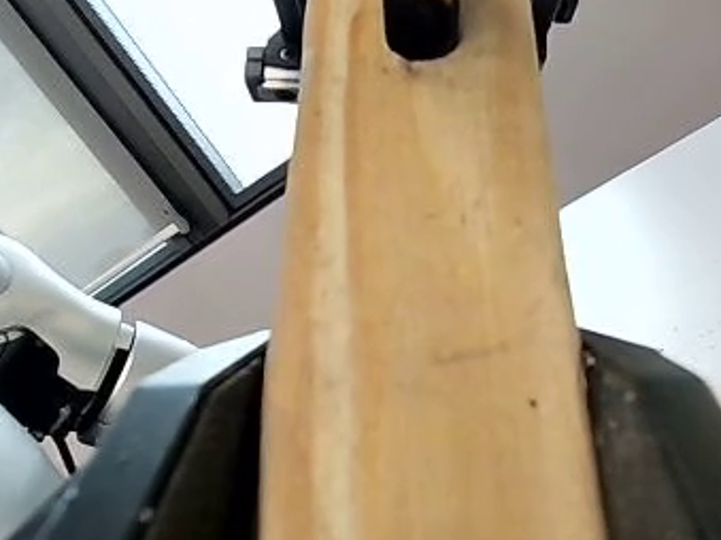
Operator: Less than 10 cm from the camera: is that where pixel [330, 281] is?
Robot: yes
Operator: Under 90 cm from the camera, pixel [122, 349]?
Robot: yes
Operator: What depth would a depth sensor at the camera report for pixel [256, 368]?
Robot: roughly 8.3 cm
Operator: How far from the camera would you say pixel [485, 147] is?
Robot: roughly 9.2 cm
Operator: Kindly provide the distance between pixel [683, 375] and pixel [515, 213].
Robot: roughly 3.0 cm
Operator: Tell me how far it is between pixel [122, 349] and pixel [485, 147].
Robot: roughly 33.0 cm
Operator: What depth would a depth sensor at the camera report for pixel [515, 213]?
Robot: roughly 8.7 cm
